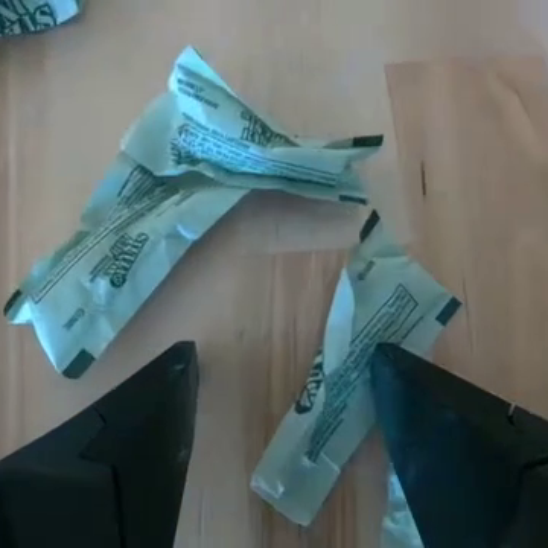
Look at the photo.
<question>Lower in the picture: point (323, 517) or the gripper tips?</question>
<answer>Point (323, 517) is lower in the picture.</answer>
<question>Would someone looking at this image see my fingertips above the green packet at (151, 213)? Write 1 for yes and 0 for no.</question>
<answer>0.</answer>
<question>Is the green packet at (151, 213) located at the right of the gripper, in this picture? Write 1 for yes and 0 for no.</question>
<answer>0</answer>
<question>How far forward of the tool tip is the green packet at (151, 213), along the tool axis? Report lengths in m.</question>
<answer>About 0.01 m, forward only.</answer>
